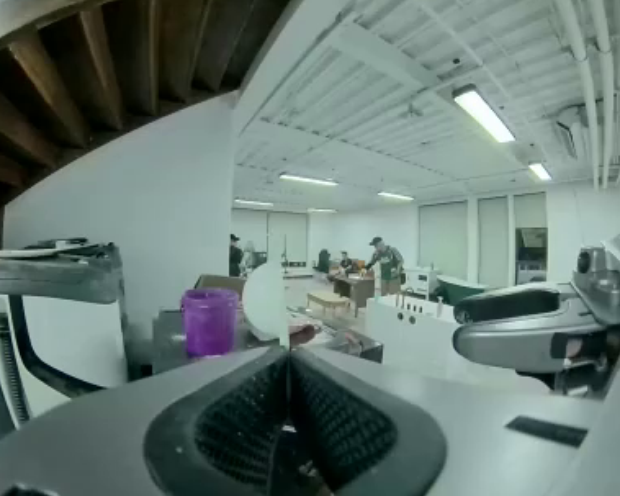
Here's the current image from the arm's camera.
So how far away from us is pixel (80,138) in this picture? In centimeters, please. It's roughly 116 centimeters from the lens.
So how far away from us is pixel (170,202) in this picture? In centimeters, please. It's roughly 178 centimeters from the lens.
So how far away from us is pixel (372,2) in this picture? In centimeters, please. It's roughly 97 centimeters from the lens.
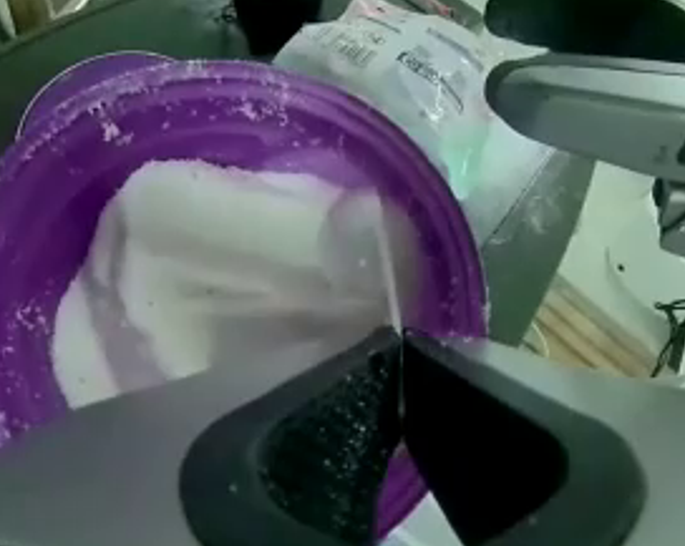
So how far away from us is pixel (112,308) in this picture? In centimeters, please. It's roughly 16 centimeters from the lens.
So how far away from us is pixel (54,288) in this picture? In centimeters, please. It's roughly 15 centimeters from the lens.
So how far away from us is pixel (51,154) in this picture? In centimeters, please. It's roughly 12 centimeters from the lens.
